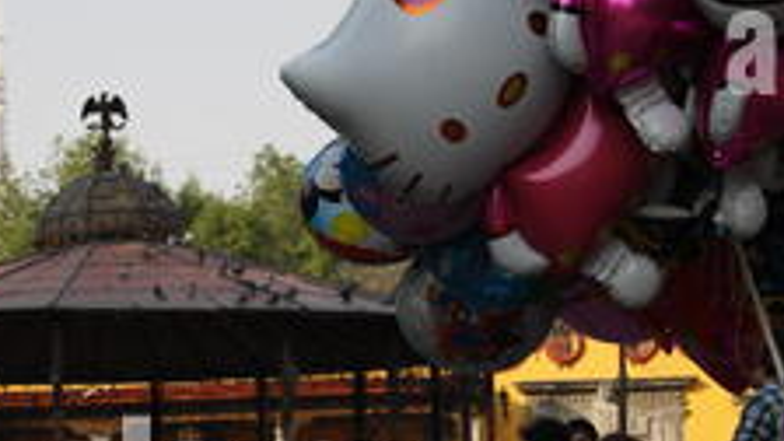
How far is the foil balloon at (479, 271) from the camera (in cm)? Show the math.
Endpoints: (412, 265), (547, 288)
True size ≈ 36.4 cm
Size in pixels = √((547 − 412)² + (288 − 265)²) = 137 px
Focal length ≈ 2270 px
Depth = focal length × true size ÷ size in pixels = 2270 × 36.4 ÷ 137 = 603.1 cm
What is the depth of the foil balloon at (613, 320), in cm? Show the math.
Endpoints: (569, 296), (652, 340)
True size ≈ 26.5 cm
Size in pixels = √((652 − 569)² + (340 − 296)²) = 94 px
Depth = focal length × true size ÷ size in pixels = 2270 × 26.5 ÷ 94 = 639.9 cm
